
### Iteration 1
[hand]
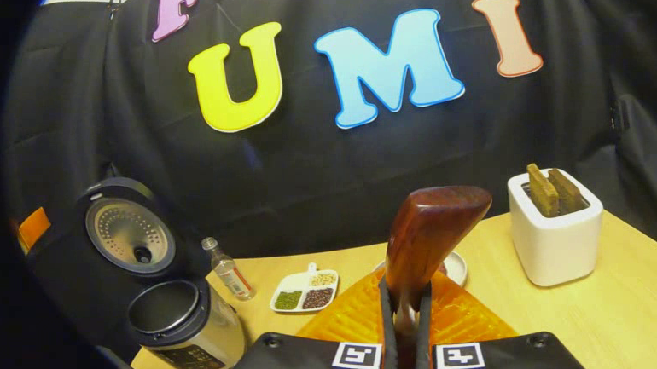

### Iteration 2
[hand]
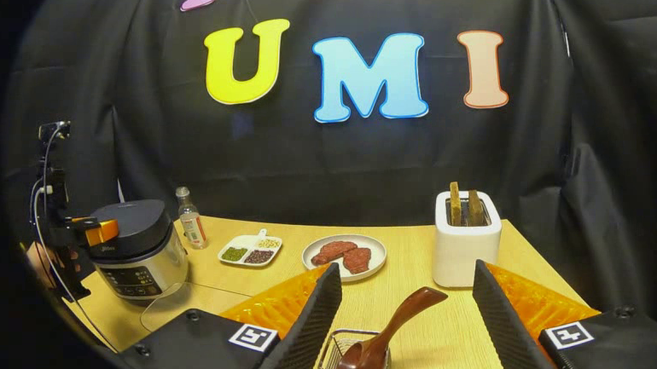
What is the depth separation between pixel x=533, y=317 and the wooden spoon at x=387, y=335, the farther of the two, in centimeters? around 17.3 centimeters
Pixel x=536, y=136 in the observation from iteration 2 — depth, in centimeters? around 70.4 centimeters
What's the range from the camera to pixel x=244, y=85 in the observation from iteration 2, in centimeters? around 83.7 centimeters
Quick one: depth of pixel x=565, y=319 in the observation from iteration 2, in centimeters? around 5.9 centimeters
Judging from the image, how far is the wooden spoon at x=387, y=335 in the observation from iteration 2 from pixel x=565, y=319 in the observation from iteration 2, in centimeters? around 22.1 centimeters
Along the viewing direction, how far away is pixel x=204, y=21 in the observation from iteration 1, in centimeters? around 70.6 centimeters
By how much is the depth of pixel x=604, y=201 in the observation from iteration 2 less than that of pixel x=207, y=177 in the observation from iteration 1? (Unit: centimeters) 36.0 centimeters
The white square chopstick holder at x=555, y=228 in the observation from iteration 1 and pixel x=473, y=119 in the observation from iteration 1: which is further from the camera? pixel x=473, y=119 in the observation from iteration 1
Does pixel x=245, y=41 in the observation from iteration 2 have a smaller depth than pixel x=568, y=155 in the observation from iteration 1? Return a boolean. false
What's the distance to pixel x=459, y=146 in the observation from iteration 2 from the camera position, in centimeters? around 79.5 centimeters
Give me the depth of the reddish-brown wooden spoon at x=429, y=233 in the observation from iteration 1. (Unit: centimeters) around 8.0 centimeters
